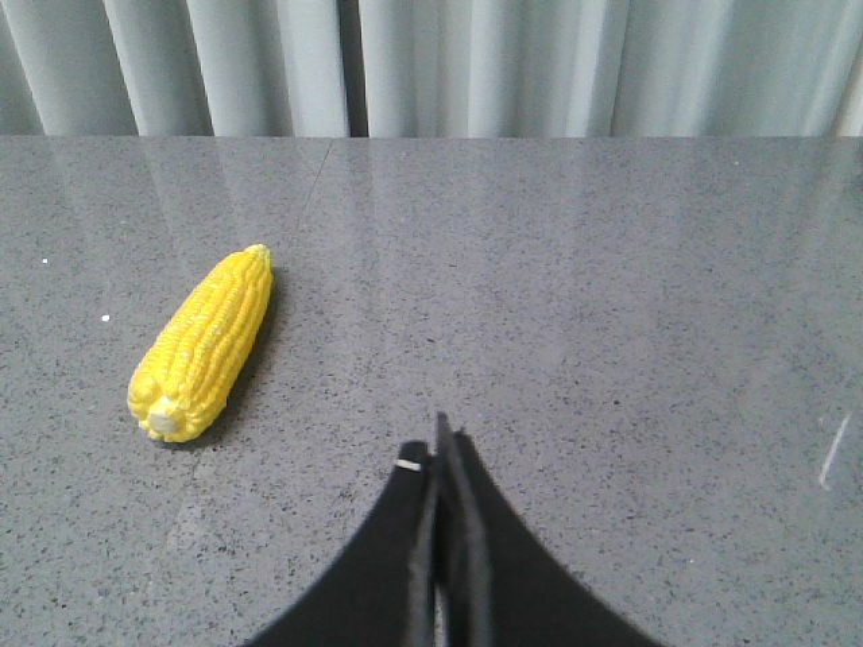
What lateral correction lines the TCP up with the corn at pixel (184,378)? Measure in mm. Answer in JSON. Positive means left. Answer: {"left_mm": 133}
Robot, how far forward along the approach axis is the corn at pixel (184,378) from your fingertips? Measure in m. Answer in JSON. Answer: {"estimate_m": 0.217}
